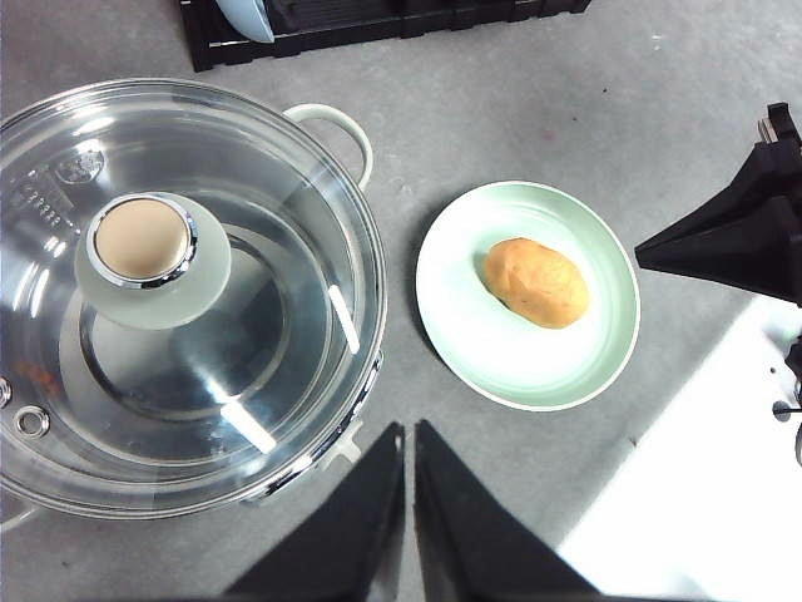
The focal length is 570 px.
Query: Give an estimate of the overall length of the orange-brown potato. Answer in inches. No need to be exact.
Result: 4 inches
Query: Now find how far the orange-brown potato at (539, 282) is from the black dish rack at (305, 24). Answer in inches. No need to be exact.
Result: 12 inches
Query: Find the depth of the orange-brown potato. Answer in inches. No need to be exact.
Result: 18 inches
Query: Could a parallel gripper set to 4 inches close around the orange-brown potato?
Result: yes
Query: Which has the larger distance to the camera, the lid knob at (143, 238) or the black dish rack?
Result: the black dish rack
